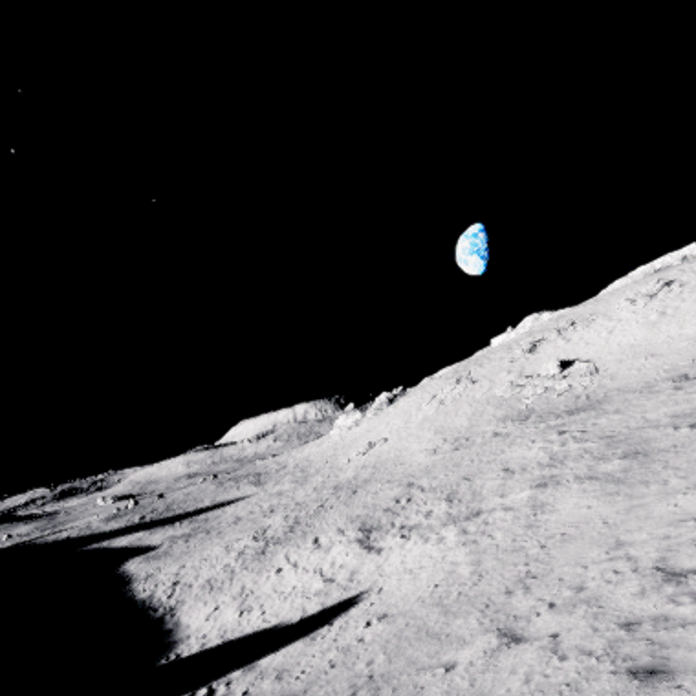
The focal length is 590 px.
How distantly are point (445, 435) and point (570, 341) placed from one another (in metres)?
17.0

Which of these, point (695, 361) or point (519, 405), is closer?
point (695, 361)

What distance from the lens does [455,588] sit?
687 inches

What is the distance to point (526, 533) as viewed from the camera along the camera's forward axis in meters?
20.3

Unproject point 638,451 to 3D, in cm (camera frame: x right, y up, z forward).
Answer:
(1199, -442, 2451)

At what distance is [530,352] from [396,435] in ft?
55.3

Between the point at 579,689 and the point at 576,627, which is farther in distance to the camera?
the point at 576,627

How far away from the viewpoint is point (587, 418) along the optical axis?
1470 inches

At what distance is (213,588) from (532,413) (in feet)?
94.1

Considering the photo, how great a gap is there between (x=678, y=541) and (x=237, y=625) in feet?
61.8

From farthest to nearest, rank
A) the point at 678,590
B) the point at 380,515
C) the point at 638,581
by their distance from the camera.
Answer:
1. the point at 380,515
2. the point at 638,581
3. the point at 678,590

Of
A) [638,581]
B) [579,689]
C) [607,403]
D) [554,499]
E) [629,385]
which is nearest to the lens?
[579,689]

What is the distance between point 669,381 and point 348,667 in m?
33.7

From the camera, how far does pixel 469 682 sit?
931cm

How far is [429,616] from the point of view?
15.5 m

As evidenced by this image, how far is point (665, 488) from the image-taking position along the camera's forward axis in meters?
18.2

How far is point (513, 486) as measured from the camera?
92.3ft

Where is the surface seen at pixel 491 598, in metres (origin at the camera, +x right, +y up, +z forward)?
(3.65, -6.45, 14.71)

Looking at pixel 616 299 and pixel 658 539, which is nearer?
pixel 658 539

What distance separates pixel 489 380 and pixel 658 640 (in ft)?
180

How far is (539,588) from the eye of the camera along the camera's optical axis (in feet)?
44.6

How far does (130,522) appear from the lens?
70.4m

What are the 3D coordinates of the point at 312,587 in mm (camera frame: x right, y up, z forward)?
(-1682, -11175, 26418)
